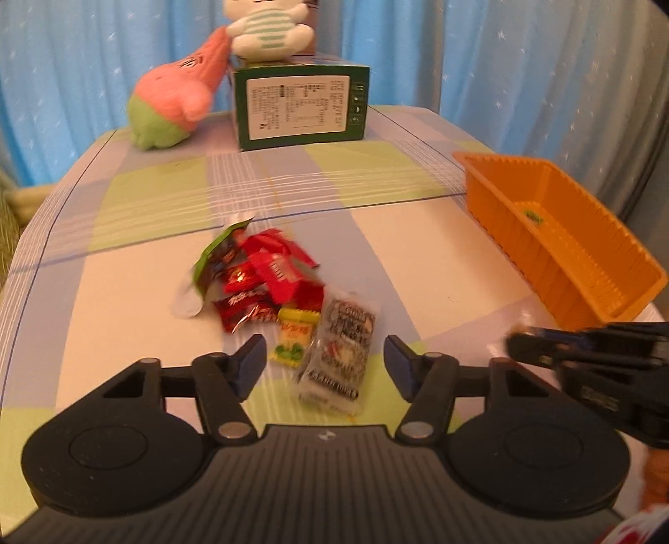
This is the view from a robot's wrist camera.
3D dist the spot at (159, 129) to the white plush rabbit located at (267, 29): 22.7 cm
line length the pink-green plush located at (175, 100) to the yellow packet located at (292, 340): 40.7 cm
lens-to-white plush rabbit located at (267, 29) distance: 34.8 cm
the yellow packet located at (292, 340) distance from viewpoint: 21.2 cm
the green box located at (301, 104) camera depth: 41.9 cm
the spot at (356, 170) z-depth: 40.9 cm
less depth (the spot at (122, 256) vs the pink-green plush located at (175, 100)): the spot at (122, 256)
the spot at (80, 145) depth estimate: 76.4 cm
